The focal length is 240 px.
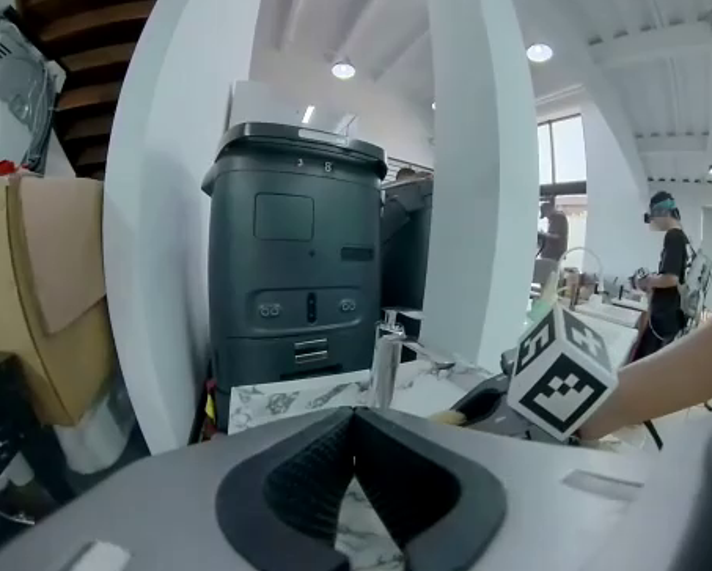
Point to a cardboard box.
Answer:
(18,291)

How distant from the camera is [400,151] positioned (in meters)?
5.244

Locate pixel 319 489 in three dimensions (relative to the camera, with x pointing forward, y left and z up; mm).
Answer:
(74, 14, -79)

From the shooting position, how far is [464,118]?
0.532 m

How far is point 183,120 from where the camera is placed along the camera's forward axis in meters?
0.562

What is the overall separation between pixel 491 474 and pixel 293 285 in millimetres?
625

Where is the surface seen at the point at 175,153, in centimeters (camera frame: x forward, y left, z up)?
(55.7, 54.2, 40.3)

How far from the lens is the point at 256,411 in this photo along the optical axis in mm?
310

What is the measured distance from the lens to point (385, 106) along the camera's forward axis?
4699 millimetres

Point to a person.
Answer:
(671, 250)

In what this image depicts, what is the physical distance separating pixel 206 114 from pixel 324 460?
1.274 m

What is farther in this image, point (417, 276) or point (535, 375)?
point (417, 276)

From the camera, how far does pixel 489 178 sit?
1.607 ft

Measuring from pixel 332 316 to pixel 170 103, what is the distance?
76.7 cm

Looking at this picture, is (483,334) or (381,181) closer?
(483,334)

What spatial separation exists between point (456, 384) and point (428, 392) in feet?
0.243

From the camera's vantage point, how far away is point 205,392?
85.3 cm

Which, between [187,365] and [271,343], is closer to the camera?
[271,343]

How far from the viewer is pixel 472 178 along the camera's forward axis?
21.18 inches

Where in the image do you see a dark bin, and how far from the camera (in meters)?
[296, 260], 0.630 meters
